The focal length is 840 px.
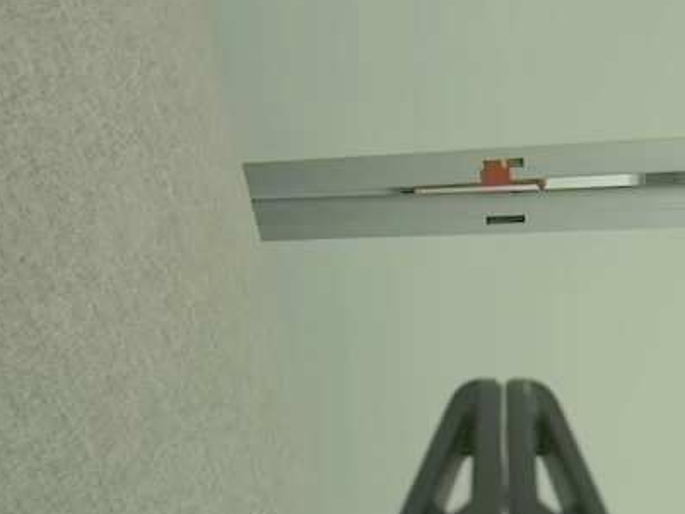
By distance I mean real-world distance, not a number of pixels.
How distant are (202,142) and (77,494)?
0.180 meters

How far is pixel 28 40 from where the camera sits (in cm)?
26.3

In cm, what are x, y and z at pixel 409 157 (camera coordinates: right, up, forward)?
(6.0, 8.6, 74.3)

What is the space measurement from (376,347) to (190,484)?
0.497m

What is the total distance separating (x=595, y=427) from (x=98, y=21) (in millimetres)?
656

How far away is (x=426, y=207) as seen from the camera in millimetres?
760

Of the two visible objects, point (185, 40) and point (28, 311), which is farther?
point (185, 40)

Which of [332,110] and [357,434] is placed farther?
[357,434]

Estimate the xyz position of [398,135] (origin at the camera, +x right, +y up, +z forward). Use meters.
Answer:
(0.051, 0.104, 0.737)

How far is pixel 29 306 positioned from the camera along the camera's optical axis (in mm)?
250

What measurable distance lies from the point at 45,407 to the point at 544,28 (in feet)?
1.776

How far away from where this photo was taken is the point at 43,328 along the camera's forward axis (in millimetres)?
255

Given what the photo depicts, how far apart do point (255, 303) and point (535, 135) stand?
0.363 metres

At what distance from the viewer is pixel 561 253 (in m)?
0.748

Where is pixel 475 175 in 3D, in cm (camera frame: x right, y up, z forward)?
(11.8, 7.2, 73.8)

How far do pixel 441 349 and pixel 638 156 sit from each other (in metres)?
0.261

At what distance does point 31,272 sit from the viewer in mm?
252

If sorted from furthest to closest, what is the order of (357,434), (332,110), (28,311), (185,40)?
1. (357,434)
2. (332,110)
3. (185,40)
4. (28,311)

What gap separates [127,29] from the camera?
1.079 feet

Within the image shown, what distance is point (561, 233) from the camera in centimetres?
74.1

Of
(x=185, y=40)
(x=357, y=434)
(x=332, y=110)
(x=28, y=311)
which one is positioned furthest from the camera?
(x=357, y=434)

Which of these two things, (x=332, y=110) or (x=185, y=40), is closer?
(x=185, y=40)

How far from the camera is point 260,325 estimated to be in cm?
44.7
